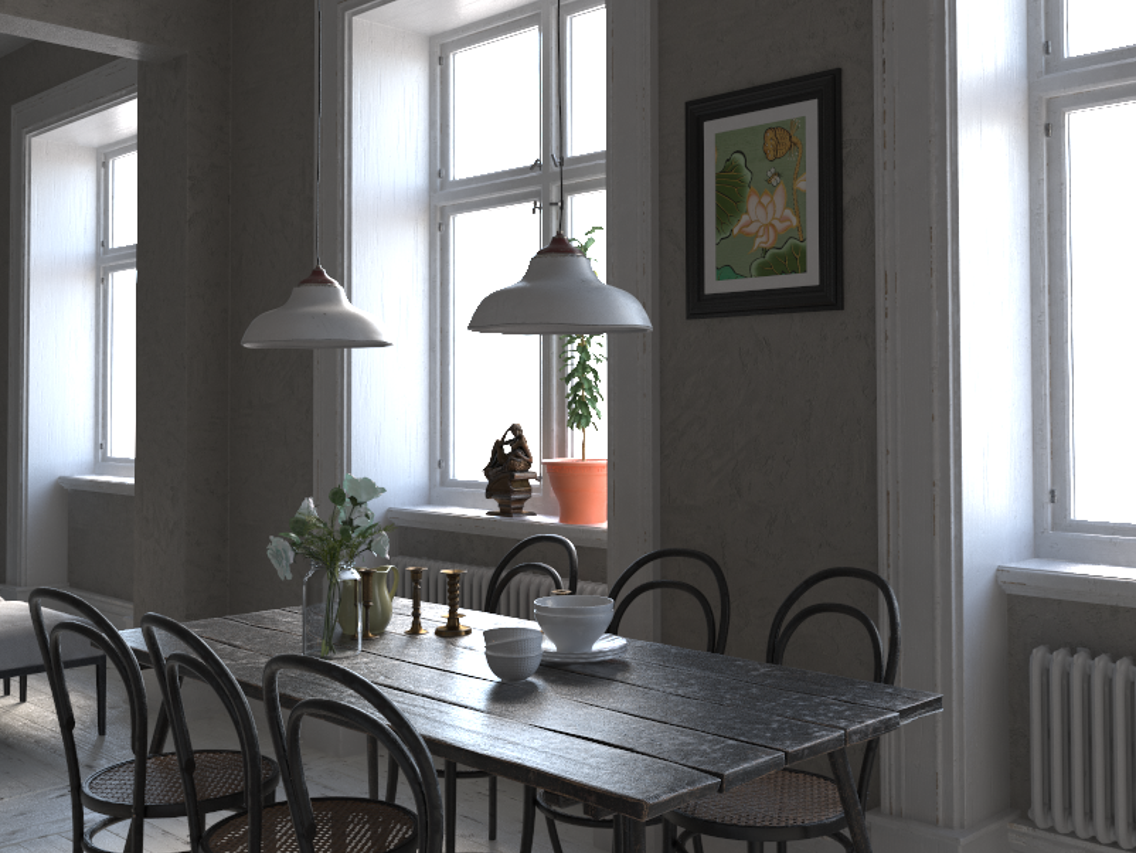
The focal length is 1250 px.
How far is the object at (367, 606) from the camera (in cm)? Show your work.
Edges: (365, 567), (370, 638)
True span ≈ 17.6 cm
Span in the image = √((370 - 365)² + (638 - 567)²) = 71 px
Distance from the camera = focal length · true span / span in the image = 1250 · 17.6 / 71 = 309.9 cm
